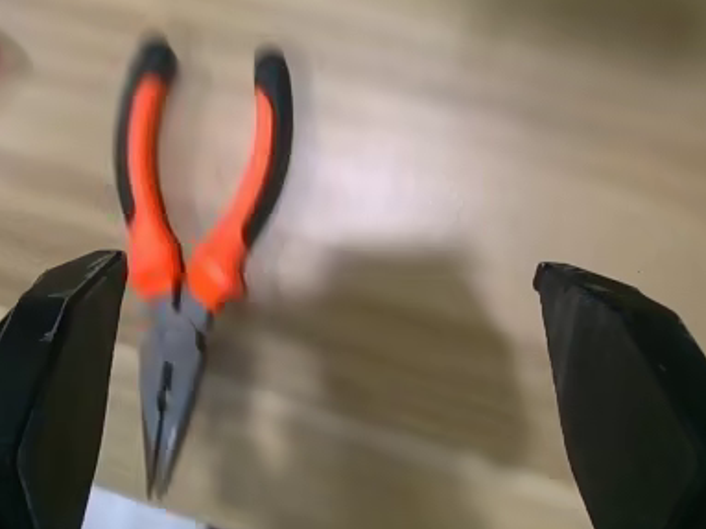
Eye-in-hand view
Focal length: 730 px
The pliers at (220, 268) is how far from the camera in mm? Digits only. 259
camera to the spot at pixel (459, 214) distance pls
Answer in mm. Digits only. 269
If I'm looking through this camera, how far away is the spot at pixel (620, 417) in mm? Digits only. 104
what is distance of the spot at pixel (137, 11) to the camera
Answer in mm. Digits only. 275
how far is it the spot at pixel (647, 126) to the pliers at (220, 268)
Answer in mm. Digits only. 158
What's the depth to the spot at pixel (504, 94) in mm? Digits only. 268
